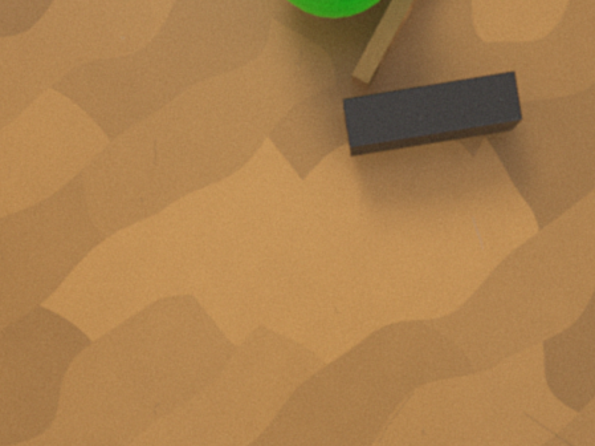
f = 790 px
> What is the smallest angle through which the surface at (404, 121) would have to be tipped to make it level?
0°
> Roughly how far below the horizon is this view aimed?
83°
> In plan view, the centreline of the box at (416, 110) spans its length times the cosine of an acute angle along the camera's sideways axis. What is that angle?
9°
